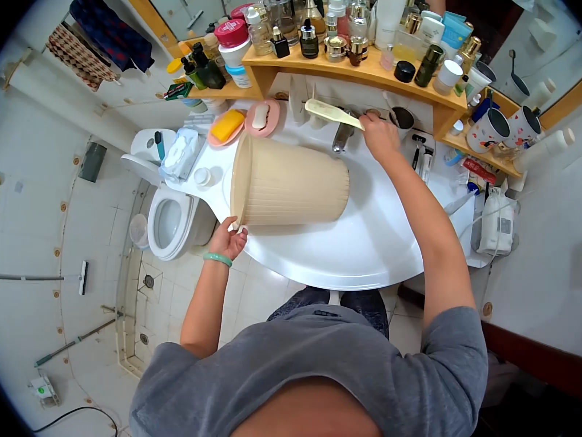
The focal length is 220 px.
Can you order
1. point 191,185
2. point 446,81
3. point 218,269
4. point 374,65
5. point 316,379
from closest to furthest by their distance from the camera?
point 316,379 → point 446,81 → point 374,65 → point 218,269 → point 191,185

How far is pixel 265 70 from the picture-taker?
43.9 cm

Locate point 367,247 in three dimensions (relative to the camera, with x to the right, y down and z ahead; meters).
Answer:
(0.236, 0.092, 0.663)

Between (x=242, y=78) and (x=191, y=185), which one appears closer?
(x=242, y=78)

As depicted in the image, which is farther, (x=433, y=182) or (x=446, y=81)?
(x=433, y=182)

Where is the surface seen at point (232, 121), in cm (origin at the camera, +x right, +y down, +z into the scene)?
(-18.7, -31.0, 64.8)

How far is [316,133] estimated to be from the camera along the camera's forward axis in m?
0.658

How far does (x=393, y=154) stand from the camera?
0.413m

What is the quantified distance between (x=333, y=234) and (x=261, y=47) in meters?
0.571

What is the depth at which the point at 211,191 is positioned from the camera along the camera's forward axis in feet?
2.274

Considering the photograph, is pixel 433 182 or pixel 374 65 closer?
pixel 374 65

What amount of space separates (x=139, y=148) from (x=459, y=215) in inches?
55.98

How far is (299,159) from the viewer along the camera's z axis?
50.9 centimetres

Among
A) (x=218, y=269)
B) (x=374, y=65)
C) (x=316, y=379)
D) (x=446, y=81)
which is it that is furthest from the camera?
(x=218, y=269)

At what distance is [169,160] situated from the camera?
66.9 cm

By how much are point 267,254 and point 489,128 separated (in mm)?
671

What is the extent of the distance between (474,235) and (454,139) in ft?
1.042

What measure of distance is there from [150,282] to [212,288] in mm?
1764

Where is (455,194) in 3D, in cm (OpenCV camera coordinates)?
(53.0, -7.8, 57.2)

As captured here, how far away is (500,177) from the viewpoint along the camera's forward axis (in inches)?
18.33

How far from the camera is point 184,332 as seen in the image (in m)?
0.372

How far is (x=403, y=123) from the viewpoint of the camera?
53.0cm

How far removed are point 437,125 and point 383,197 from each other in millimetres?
317
